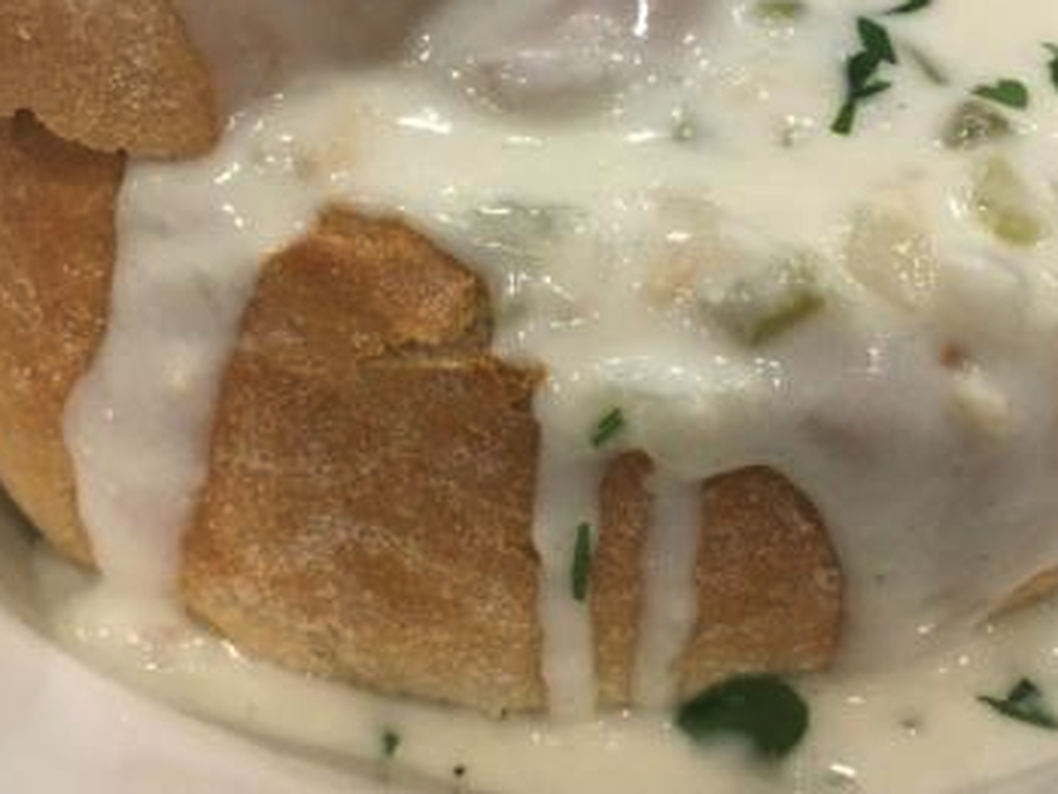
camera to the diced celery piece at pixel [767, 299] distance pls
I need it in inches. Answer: The camera is 13.0 in from the diced celery piece at pixel [767, 299].
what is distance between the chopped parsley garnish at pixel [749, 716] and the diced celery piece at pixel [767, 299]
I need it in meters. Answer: That's roughly 0.051 m.
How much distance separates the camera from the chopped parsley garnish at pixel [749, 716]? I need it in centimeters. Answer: That's 34.7 cm.
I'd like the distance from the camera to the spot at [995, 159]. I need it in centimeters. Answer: Somewhere near 34.7 cm.
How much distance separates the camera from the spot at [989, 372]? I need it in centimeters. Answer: 33.7 cm or so.
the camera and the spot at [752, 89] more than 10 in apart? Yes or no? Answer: Yes.
